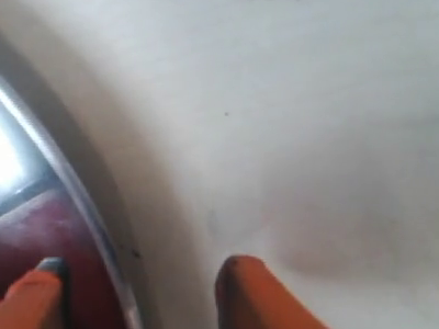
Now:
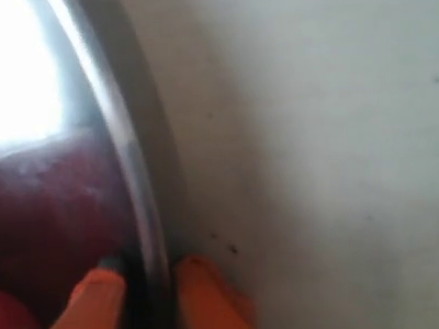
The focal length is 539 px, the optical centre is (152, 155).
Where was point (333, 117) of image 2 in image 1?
[177, 147]
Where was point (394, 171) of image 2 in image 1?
[222, 178]
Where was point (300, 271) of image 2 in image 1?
[184, 263]
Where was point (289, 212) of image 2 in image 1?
[166, 219]
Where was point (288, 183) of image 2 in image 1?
[161, 198]
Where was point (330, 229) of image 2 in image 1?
[195, 227]
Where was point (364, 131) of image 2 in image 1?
[198, 153]
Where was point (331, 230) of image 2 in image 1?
[196, 228]
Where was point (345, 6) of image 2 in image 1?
[166, 75]
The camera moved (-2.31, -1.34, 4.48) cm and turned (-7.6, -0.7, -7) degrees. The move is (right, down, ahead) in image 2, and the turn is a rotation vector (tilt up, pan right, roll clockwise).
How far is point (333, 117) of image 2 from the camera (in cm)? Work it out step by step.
Match in image 1: (177, 147)
Lens distortion: small
With the camera's turn undone = (177, 147) rotated by (7.6, 0.7, 7) degrees = (189, 79)
Parallax in x = 189 - 333 = -144 px
Pixels from centre = 189 - 152 = 37 px
Depth = (focal length * move right - pixels from centre * move ahead) / parallax = (539 * (-2.31) - 37 * 4.48) / (-144) = (-1245.09 - 165.76) / (-144) = -1410.85 / (-144) = 9.8 cm
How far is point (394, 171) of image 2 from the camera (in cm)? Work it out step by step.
Match in image 1: (222, 178)
Lens distortion: small
With the camera's turn undone = (222, 178) rotated by (7.6, 0.7, 7) degrees = (230, 115)
Parallax in x = 230 - 394 = -164 px
Pixels from centre = 230 - 152 = 78 px
Depth = (focal length * move right - pixels from centre * move ahead) / parallax = (539 * (-2.31) - 78 * 4.48) / (-164) = (-1245.09 - 349.44) / (-164) = -1594.53 / (-164) = 9.7 cm
